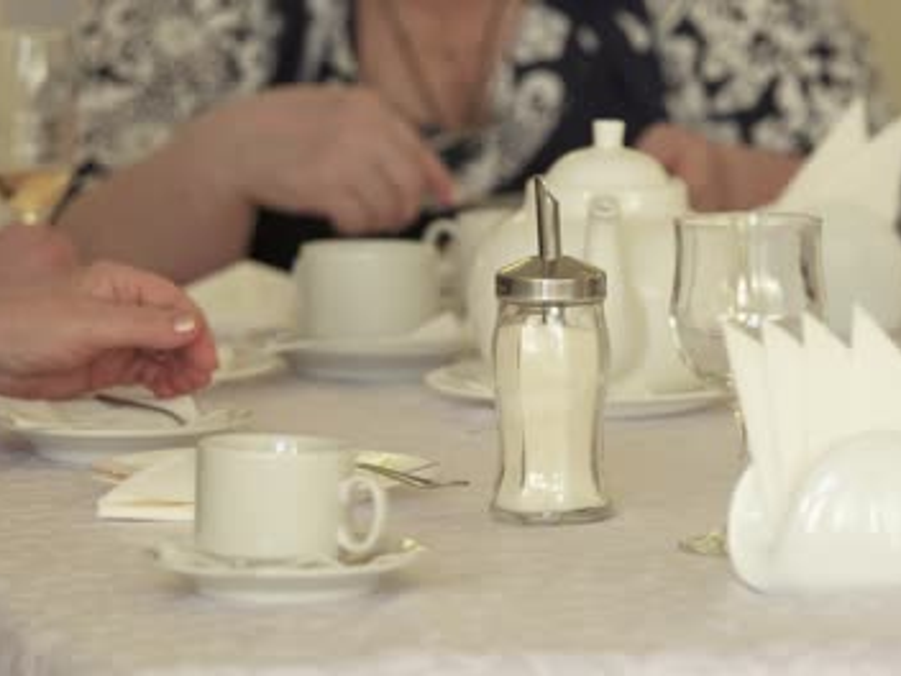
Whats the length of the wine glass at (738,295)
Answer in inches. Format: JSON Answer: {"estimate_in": 6.7}
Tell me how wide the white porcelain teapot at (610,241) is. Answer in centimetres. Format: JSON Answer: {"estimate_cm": 12.7}
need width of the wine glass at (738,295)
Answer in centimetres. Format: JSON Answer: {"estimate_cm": 7.4}
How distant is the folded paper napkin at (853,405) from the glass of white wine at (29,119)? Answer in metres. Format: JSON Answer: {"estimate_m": 0.977}
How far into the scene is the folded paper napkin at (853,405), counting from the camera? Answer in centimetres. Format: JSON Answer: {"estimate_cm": 181.0}
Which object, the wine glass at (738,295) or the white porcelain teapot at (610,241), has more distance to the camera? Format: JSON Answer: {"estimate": "white porcelain teapot"}
